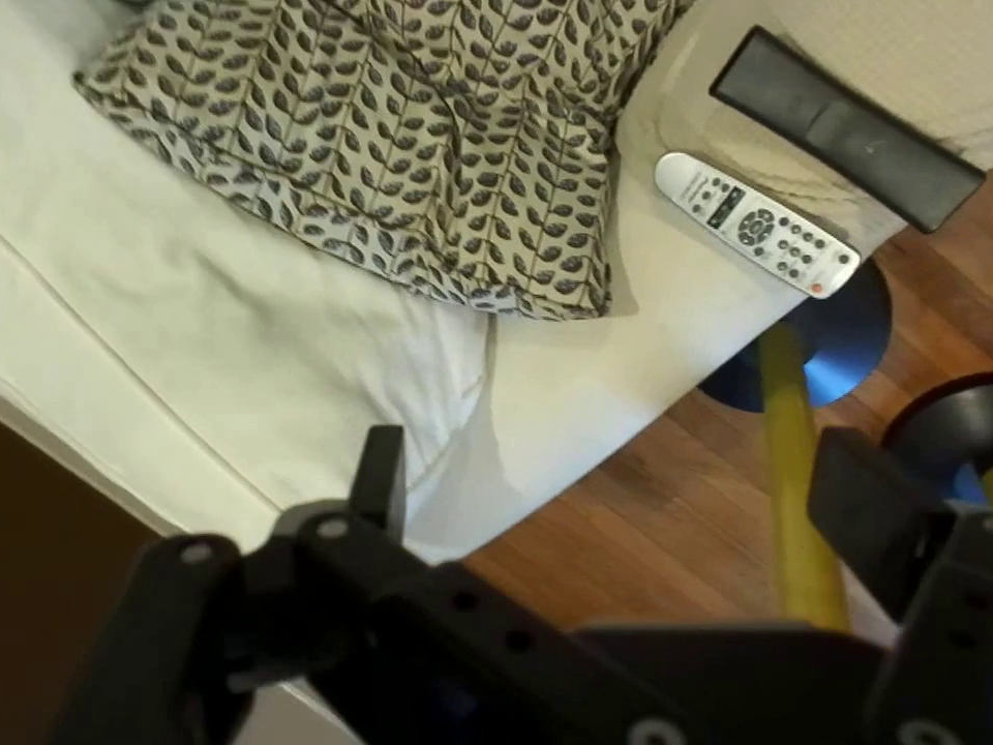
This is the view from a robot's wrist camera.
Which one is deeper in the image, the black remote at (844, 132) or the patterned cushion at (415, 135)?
It's the patterned cushion.

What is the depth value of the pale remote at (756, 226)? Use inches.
It's 22.4 inches away.

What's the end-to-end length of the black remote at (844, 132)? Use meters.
0.187 meters or so.

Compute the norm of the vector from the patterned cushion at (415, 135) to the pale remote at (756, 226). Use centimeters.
Just about 28.5 centimeters.

